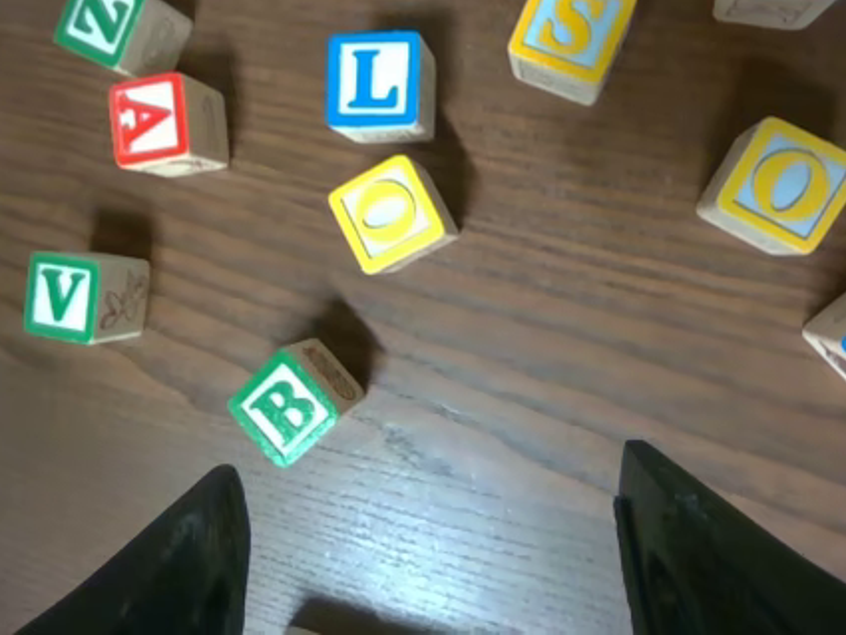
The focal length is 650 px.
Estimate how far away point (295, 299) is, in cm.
24.6
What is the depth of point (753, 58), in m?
0.210
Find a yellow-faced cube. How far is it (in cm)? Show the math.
Pixel: (391, 213)
Edges: (346, 240), (435, 191)
Apparent span = √((435 - 346)² + (240 - 191)²) = 102 px
Physical span ≈ 3.3 cm
Distance = focal length · physical span / apparent span = 650 · 3.3 / 102 = 21.0 cm
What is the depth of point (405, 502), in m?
0.238
